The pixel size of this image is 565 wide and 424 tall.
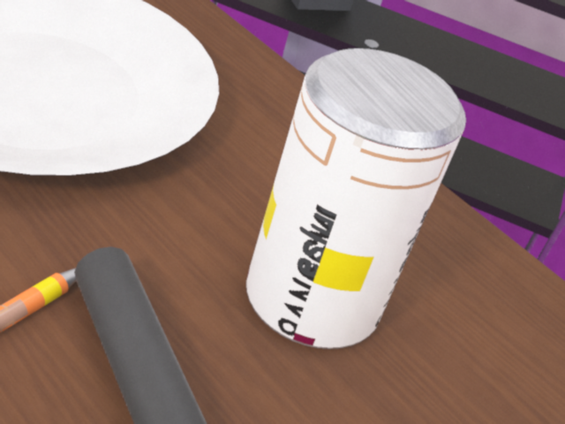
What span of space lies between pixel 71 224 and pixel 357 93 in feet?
0.540

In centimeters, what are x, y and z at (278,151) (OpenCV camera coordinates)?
(-0.2, -3.5, 51.3)

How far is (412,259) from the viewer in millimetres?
467

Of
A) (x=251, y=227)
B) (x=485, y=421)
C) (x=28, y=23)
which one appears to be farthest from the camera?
(x=28, y=23)

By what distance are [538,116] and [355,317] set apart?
1047 millimetres

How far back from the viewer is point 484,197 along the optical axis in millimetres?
1469

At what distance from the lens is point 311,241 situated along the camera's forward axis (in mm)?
363

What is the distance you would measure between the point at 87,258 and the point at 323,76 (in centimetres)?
12.8

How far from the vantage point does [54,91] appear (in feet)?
1.639

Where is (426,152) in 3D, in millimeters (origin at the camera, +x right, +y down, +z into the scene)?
(54, -22, 333)

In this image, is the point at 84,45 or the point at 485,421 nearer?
the point at 485,421

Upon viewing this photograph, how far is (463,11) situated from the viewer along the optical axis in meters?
2.410

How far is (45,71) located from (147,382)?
0.243 metres

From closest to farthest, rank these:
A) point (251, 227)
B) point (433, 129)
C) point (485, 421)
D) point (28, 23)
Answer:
point (433, 129) < point (485, 421) < point (251, 227) < point (28, 23)

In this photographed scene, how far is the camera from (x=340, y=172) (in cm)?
33.9

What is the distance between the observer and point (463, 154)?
5.102 feet

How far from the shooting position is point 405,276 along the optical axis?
0.456 metres

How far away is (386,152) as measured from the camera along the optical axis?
329 millimetres

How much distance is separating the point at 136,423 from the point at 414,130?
0.151 metres

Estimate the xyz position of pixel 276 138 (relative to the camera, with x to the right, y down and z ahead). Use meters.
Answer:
(-0.003, -0.043, 0.522)

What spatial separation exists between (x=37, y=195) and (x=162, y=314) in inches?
3.74
